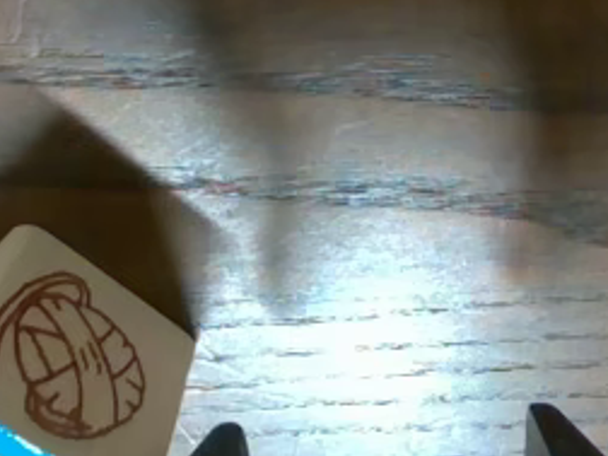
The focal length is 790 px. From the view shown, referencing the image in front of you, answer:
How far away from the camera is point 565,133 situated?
94mm

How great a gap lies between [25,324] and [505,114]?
2.47 inches

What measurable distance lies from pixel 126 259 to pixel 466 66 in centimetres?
5.2

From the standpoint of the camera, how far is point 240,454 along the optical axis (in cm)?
8.9

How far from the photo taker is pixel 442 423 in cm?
12.1

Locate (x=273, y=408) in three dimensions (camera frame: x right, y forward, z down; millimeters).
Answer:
(-4, 121, 27)

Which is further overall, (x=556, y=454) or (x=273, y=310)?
(x=273, y=310)

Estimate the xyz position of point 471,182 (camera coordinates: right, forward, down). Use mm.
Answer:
(22, 99, -6)

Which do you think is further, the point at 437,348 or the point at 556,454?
the point at 437,348

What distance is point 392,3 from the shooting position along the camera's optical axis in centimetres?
8.8

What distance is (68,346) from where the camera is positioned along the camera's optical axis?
98mm

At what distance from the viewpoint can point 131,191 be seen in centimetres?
10.3

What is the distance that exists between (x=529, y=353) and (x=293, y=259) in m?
0.04

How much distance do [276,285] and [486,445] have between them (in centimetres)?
4.4

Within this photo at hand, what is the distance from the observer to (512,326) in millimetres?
110

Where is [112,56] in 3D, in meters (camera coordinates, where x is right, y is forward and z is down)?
(-0.022, 0.094, -0.020)

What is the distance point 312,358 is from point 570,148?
0.05 m

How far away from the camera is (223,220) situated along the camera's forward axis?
10.4 cm

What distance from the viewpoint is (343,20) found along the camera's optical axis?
0.09 metres

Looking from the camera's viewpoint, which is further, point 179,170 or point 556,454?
point 179,170
